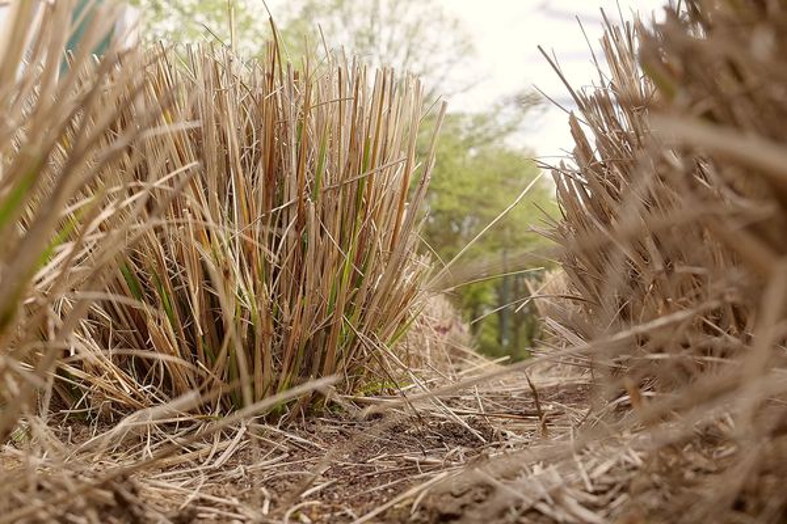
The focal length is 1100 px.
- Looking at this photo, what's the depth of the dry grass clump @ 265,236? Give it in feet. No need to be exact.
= 4
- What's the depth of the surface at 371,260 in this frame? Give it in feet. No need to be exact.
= 4
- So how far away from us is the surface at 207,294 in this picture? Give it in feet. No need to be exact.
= 4
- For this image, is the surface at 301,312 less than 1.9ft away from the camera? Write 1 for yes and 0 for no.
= 0
